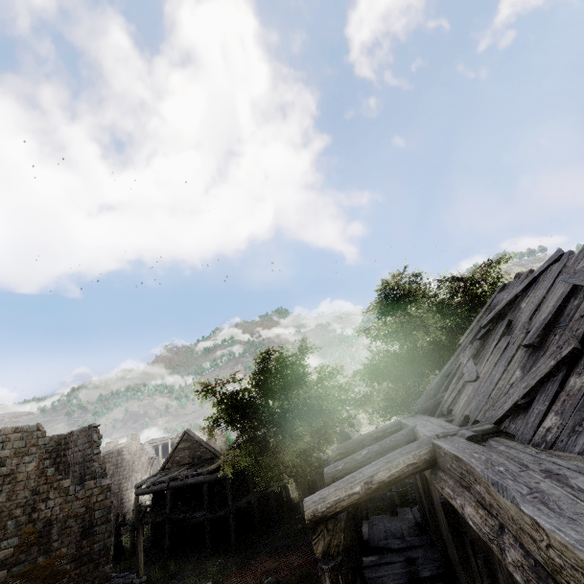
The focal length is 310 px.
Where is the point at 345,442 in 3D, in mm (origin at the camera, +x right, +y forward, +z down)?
(1631, 9317, 4590)

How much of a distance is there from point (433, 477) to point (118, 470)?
161 feet

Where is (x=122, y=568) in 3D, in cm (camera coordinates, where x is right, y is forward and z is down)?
(-1329, 2394, 2166)

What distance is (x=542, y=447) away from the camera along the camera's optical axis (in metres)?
3.72

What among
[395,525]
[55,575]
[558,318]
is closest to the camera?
[558,318]

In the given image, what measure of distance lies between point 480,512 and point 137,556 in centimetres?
2196

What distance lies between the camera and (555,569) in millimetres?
2050

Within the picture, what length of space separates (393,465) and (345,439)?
15.3ft

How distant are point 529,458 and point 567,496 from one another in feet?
4.26

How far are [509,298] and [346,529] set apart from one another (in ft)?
22.4

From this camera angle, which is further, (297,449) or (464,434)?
(297,449)

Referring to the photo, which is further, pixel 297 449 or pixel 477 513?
pixel 297 449

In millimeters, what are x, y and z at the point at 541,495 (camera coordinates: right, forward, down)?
(1998, 2457, 1633)

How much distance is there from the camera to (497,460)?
341 centimetres

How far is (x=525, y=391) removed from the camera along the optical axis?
15.1ft

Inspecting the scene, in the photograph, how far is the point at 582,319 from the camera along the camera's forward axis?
4.36 meters

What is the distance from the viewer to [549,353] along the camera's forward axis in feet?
14.8

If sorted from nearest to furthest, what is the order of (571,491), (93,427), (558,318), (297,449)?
1. (571,491)
2. (558,318)
3. (297,449)
4. (93,427)

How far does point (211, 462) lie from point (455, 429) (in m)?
26.4

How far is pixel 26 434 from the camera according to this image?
17481 millimetres

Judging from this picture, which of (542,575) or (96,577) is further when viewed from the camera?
(96,577)

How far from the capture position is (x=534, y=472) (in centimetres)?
304

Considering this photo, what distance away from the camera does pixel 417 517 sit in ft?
33.3
